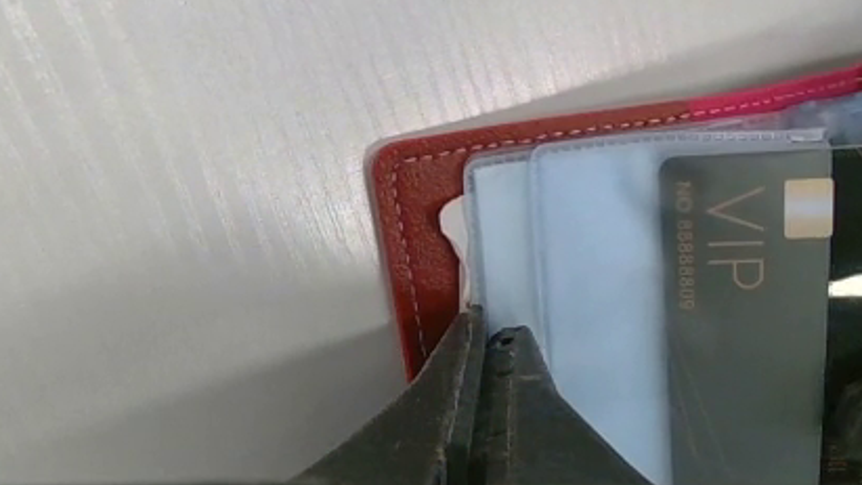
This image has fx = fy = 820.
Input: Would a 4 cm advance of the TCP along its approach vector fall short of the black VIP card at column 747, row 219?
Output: No
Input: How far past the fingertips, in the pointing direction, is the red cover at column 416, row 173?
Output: The red cover at column 416, row 173 is 2 cm ahead.
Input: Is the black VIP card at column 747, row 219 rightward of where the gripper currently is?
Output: Yes
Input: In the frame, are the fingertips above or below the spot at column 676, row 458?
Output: The fingertips appear above the spot at column 676, row 458 in the frame.
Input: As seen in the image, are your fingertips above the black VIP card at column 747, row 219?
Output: No.
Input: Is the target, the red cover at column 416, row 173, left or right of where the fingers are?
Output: Left, that's it.
